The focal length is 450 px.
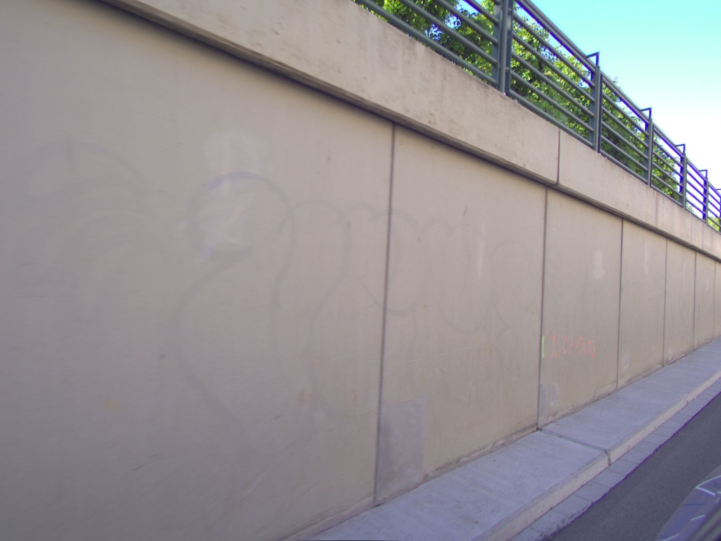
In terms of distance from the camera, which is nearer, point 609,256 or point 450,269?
point 450,269

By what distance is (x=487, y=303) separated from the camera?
3.44 metres

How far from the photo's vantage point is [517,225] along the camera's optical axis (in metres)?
3.75

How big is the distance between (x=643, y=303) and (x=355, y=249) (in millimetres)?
5052

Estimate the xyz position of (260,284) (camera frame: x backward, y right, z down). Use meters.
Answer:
(-2.16, -0.49, 0.06)

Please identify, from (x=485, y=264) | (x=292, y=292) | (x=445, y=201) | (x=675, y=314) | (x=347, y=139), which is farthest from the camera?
(x=675, y=314)

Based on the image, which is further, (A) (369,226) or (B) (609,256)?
(B) (609,256)

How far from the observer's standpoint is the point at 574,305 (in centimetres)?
447

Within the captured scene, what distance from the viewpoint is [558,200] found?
13.9 feet

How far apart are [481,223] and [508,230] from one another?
35 centimetres

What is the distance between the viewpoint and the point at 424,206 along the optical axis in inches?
117

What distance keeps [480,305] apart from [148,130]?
2.50 metres

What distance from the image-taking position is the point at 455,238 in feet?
10.4

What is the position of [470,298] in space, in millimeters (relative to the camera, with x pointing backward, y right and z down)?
(-3308, 808, 199)

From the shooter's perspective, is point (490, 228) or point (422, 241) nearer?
point (422, 241)

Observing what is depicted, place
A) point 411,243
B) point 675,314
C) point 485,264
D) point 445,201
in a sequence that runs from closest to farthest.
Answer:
point 411,243 < point 445,201 < point 485,264 < point 675,314

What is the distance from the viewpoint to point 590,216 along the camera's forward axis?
476 centimetres

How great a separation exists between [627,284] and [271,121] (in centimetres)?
503

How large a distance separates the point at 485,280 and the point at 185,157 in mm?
2343

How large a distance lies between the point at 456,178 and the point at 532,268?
1.25m

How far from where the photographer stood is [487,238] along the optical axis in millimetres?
3444

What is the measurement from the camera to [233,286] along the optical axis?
6.75 ft

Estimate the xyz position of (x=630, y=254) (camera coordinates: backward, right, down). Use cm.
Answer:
(-557, 331, -19)
